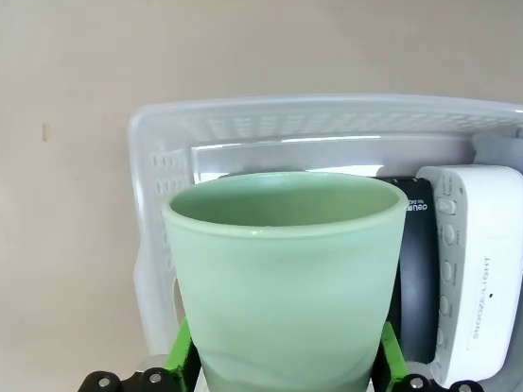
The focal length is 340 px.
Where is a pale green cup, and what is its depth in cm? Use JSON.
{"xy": [285, 256], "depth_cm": 7.5}
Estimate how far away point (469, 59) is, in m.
0.202
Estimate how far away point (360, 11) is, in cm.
19.5
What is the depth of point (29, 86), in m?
0.192
